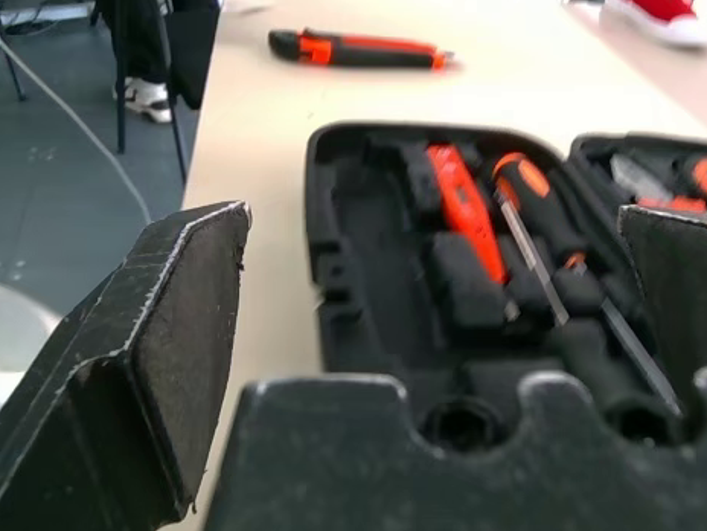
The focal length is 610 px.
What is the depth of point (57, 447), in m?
0.055
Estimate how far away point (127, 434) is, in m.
0.062
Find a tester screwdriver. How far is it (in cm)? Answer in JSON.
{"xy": [314, 48], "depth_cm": 44.9}
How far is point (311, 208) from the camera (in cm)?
25.4
